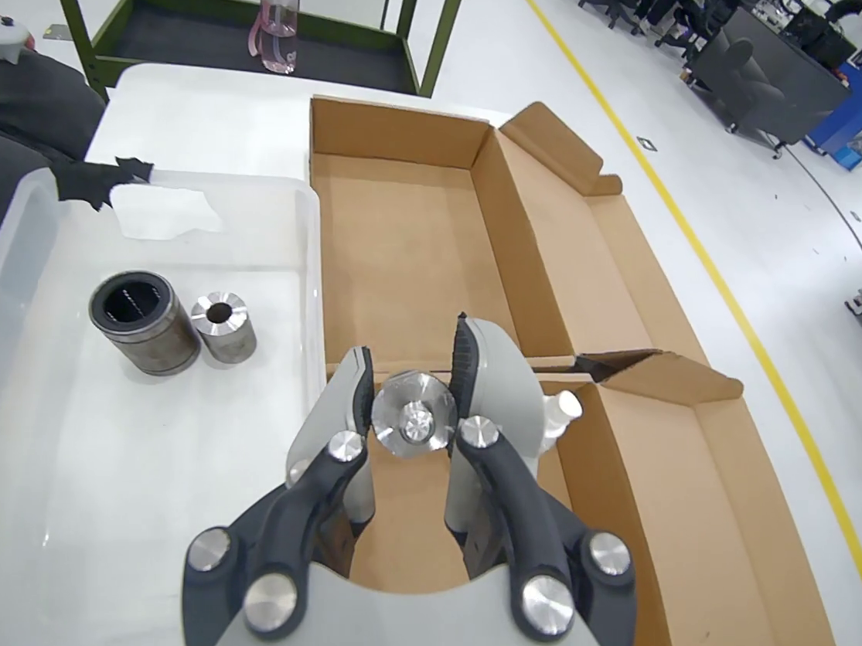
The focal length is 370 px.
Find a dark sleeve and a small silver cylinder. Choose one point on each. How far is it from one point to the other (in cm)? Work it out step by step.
Dark sleeve: pixel (141, 324), depth ~ 23.8 cm
Small silver cylinder: pixel (223, 329), depth ~ 27.0 cm
Difference across the image ~ 3.8 cm
Depth difference = 27.0 - 23.8 = 3.2 cm
Straight-line distance = sqrt(difference across the image**2 + depth difference**2) = sqrt(3.8**2 + 3.2**2) = 5.0 cm
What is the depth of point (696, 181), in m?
2.061
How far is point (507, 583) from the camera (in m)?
0.061
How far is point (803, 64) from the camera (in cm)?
221.1
